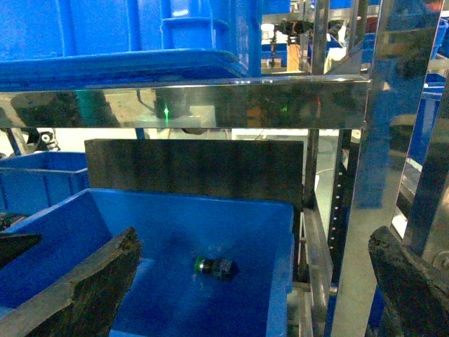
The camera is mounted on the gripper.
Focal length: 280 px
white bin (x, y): white bin not visible
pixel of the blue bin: (273, 211)
